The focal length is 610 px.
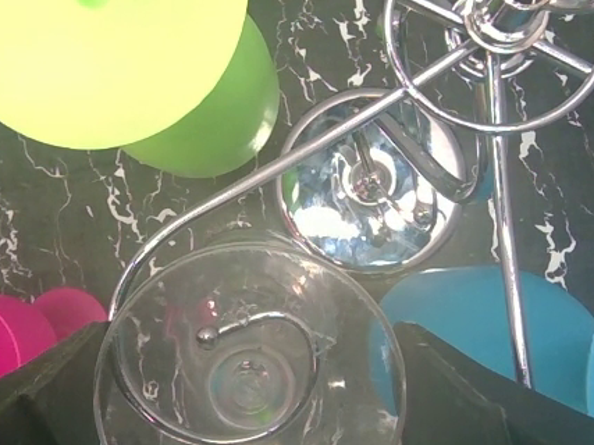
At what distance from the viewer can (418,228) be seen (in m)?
0.46

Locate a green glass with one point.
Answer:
(88, 21)

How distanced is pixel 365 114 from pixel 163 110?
0.05 m

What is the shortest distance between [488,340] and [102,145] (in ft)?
0.46

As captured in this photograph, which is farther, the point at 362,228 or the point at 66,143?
the point at 362,228

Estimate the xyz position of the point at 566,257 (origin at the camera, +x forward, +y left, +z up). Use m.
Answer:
(0.469, -0.204, -0.027)

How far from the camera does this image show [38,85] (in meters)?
0.14

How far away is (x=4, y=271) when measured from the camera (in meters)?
0.48

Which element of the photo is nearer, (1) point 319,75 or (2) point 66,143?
(2) point 66,143

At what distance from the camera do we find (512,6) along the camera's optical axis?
138mm

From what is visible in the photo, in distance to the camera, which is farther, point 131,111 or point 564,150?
point 564,150

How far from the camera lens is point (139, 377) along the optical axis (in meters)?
0.13

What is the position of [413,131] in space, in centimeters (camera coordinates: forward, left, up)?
(45.6, -8.5, 6.7)

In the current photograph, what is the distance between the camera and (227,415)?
0.13 m

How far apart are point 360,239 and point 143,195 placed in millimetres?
175

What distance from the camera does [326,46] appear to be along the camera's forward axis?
0.48 metres

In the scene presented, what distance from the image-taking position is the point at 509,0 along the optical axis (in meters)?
0.14

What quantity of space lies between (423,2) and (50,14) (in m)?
0.09
